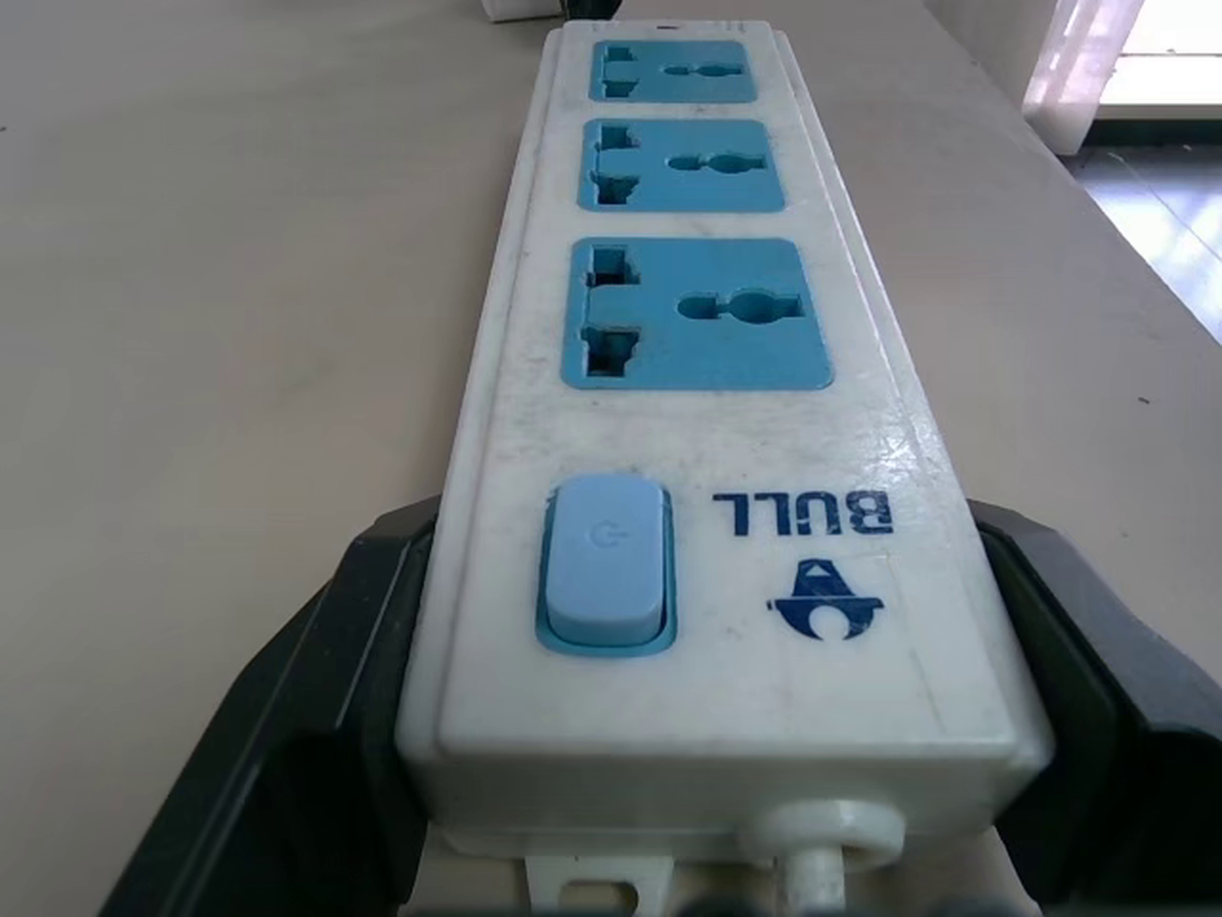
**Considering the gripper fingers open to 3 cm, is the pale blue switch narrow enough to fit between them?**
yep

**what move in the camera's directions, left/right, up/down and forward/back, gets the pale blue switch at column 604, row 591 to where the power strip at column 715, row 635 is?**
1.0 cm to the right, then 0.4 cm down, then 0.1 cm forward

